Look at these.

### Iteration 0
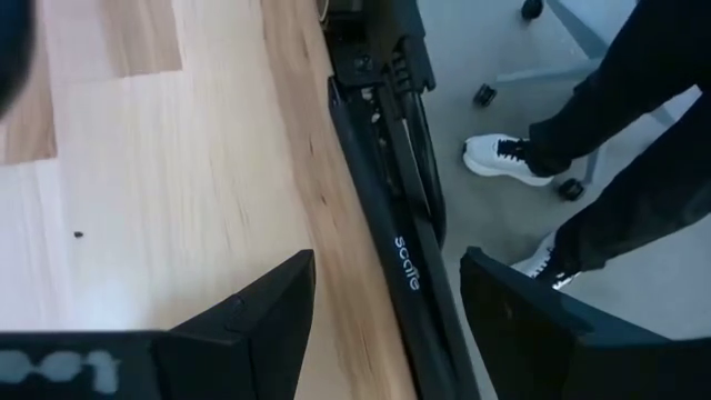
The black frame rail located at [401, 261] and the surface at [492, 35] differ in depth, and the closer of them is the black frame rail located at [401, 261].
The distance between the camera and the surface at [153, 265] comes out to eleven centimetres.

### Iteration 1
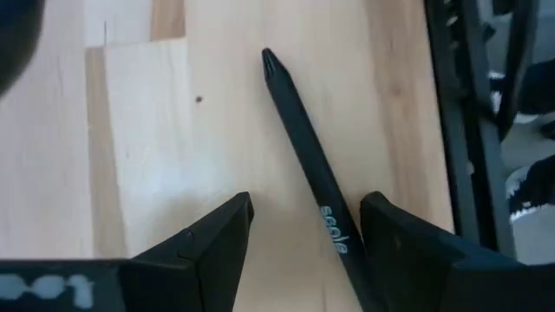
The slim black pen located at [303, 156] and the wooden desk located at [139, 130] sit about five centimetres from each other.
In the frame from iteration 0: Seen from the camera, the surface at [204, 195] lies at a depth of twelve centimetres.
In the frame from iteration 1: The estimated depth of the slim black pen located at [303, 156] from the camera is eight centimetres.
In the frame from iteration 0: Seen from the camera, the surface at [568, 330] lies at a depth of six centimetres.
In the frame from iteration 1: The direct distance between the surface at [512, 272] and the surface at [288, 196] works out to five centimetres.
